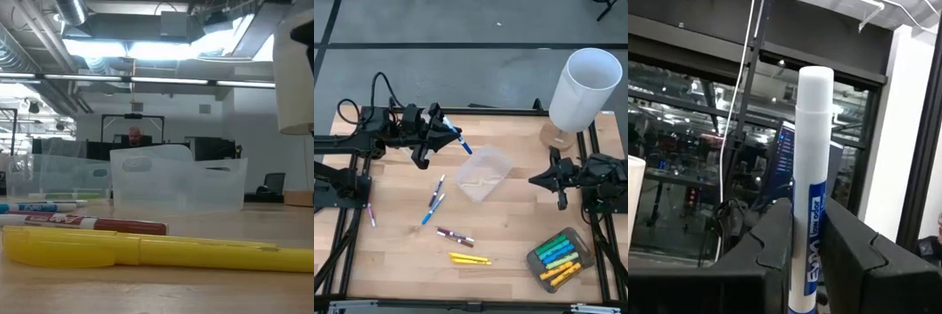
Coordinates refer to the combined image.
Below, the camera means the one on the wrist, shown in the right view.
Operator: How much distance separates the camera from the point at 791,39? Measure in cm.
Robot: 326.4 cm.
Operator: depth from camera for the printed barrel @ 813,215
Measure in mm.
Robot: 89 mm.
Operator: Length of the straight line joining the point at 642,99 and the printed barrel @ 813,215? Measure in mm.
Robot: 3732 mm.
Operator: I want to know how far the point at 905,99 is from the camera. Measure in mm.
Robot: 3426 mm.
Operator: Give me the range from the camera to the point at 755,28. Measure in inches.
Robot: 124.1 in.
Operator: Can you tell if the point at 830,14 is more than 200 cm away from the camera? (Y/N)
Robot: Y.
